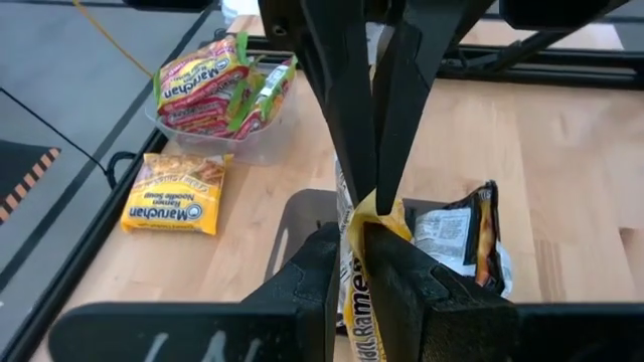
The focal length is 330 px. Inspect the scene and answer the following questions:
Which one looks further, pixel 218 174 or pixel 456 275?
pixel 218 174

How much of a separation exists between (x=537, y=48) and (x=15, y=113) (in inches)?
106.48

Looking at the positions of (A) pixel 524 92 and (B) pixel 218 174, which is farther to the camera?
(A) pixel 524 92

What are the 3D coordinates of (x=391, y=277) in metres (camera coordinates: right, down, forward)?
(0.016, 0.022, 0.077)

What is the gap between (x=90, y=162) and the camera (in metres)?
1.690

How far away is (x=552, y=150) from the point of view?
446mm

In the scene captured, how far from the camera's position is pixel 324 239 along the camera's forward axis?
3.53 inches

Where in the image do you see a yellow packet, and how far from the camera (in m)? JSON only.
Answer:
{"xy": [176, 196], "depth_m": 0.425}

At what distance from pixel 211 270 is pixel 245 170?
15.3 centimetres

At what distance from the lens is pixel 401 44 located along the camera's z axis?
0.087 meters

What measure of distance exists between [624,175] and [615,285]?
0.521ft

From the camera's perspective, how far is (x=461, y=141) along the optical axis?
47.0 cm

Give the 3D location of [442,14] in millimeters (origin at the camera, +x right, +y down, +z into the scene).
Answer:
(32, -45, 87)

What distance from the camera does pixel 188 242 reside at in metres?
0.421

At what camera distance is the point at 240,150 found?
1.516 ft

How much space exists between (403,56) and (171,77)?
42.2cm

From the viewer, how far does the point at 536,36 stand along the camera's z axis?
18.37 inches

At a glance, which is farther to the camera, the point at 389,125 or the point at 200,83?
the point at 200,83
